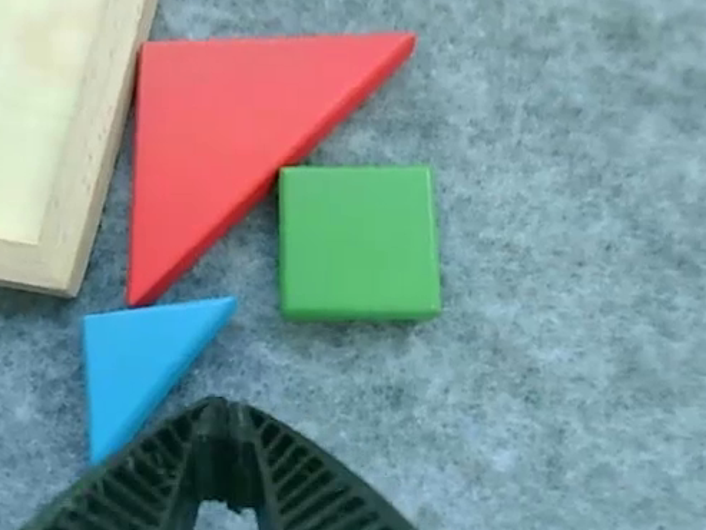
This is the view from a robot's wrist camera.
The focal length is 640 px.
Q1. Taking max over x of the image's centre point and the red triangle at pixel x=214, y=138, which would be picked, the centre or the object?
A. the centre
B. the object
A1. A.

Q2. From the camera's view, is it untrue that the green square is not to the right of the red triangle at pixel x=214, y=138?
A. yes
B. no
A2. A.

Q3. After swapping the positions of the green square and the light blue triangle at pixel x=142, y=358 in an editor, which side of the light blue triangle at pixel x=142, y=358 is the green square on, left or right?
A. left
B. right
A3. A.

Q4. Panning which way, right or left, would carry the light blue triangle at pixel x=142, y=358 out of view before it ever reaches the centre?
A. right
B. left
A4. A.

